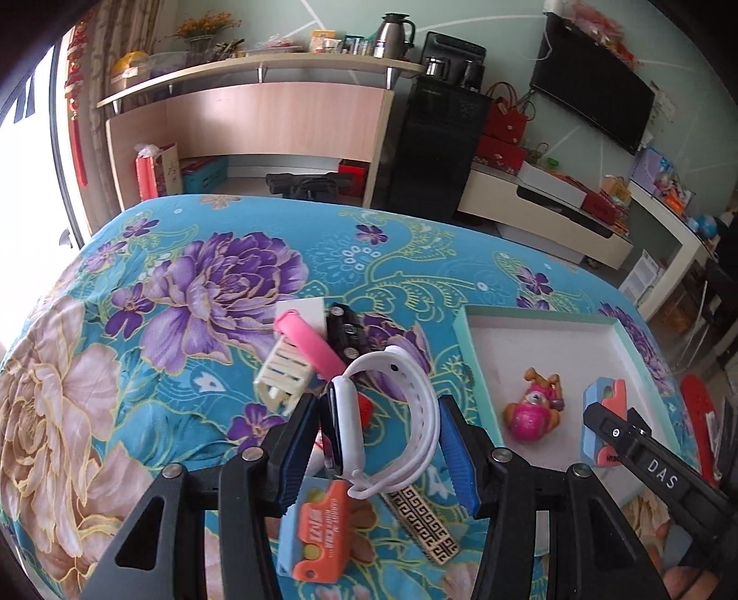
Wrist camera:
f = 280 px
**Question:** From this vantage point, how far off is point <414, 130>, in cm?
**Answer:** Point <414, 130> sits about 96.8 centimetres away.

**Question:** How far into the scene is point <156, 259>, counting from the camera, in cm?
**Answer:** 27.2 centimetres.

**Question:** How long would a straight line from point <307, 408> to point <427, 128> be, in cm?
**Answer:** Straight line: 122.8 centimetres.

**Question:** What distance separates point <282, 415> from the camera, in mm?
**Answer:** 193 millimetres or so.

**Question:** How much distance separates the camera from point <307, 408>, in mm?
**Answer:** Point <307, 408> sits about 100 millimetres away.

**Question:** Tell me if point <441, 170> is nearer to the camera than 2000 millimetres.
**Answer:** yes

